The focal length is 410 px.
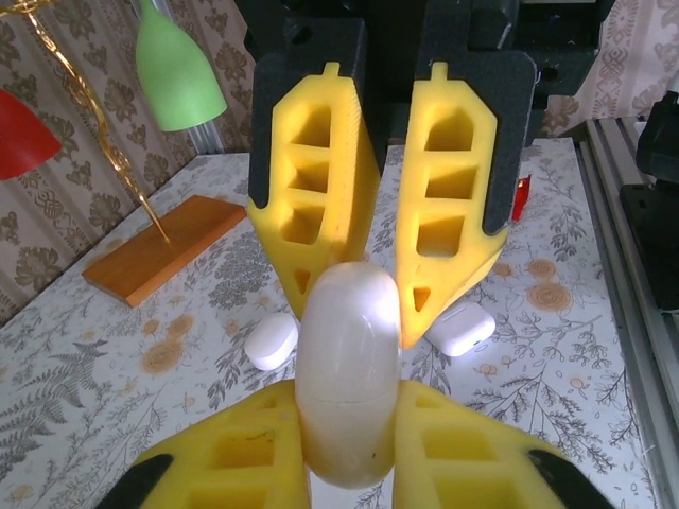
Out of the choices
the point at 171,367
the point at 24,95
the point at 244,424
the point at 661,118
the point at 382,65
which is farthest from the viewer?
the point at 24,95

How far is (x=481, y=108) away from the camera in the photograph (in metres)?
0.09

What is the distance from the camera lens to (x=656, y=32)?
1.840ft

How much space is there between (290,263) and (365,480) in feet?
0.17

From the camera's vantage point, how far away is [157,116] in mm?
457

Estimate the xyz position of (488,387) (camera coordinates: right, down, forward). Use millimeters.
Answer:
(120, 109, 339)

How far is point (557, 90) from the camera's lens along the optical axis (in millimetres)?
121

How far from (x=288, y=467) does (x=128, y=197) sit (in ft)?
2.57

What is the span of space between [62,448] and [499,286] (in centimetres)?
44.3

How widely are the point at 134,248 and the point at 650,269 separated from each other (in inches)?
24.74

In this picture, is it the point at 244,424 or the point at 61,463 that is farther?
the point at 61,463

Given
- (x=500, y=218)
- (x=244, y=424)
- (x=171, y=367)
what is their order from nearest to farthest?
(x=244, y=424), (x=500, y=218), (x=171, y=367)

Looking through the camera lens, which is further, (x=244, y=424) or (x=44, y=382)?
(x=44, y=382)

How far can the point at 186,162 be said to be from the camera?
0.86 meters

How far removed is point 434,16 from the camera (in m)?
0.09

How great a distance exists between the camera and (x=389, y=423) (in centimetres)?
7.5

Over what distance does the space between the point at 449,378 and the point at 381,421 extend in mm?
301

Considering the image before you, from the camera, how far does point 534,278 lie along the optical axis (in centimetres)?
42.2

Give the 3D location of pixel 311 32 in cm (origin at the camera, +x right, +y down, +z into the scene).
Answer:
(-0.8, -5.7, 10.4)

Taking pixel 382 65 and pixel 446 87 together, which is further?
pixel 382 65

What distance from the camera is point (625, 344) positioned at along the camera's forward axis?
345 millimetres

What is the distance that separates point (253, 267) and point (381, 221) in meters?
0.18

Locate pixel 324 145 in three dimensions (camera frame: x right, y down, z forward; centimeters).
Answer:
(-0.5, -3.0, 11.2)
